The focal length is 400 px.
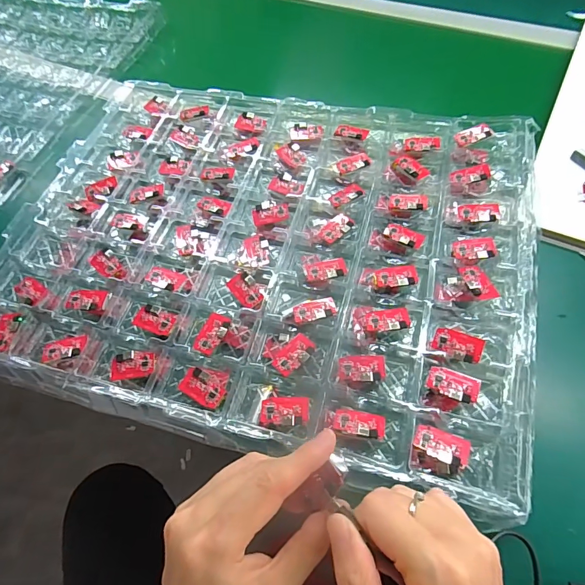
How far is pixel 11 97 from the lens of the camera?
0.554 meters

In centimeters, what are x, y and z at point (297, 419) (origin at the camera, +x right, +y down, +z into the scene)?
(0.4, 9.3, 29.3)

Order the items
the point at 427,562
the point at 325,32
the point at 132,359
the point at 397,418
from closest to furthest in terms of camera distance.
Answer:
the point at 427,562 < the point at 397,418 < the point at 132,359 < the point at 325,32

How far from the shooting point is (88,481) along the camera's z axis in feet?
1.719

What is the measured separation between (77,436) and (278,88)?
1307mm

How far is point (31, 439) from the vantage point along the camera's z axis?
0.996m

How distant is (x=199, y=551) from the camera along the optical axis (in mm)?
169

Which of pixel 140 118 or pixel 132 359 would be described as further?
pixel 140 118

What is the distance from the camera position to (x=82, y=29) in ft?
2.067

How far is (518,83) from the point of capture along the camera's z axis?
634mm

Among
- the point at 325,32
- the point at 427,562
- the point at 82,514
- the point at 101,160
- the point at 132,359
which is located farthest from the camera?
the point at 325,32

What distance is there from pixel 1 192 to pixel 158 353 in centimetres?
30.0

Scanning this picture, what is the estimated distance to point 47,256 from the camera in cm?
40.4

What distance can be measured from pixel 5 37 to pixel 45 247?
46.5cm

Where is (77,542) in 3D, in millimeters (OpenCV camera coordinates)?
(-267, 312, 497)

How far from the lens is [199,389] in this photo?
0.312m

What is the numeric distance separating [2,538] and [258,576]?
1116mm

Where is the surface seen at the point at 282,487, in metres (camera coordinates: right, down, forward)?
(-0.005, 0.089, 0.183)

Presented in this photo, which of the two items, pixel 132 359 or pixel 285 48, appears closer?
pixel 132 359

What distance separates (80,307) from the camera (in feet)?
1.169

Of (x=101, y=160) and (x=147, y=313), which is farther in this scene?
(x=101, y=160)

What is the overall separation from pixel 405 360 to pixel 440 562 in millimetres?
172

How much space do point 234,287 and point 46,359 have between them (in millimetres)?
167
